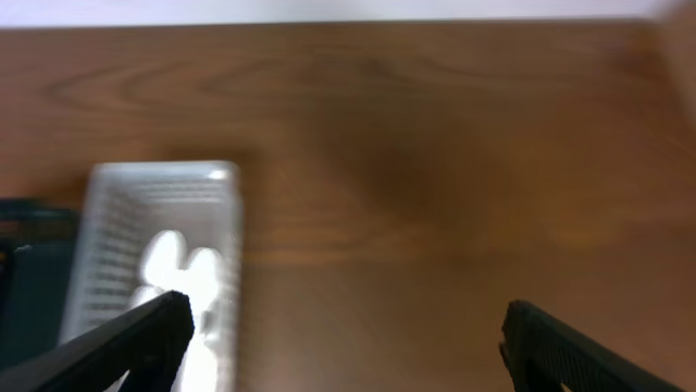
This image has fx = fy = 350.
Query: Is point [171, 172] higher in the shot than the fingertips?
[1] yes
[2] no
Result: 1
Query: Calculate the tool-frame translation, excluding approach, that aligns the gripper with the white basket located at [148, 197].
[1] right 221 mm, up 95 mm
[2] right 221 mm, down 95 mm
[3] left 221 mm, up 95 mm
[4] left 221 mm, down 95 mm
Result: 4
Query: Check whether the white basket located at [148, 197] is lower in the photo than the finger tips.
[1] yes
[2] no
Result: 2
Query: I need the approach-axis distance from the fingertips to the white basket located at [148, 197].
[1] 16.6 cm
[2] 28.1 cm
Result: 2
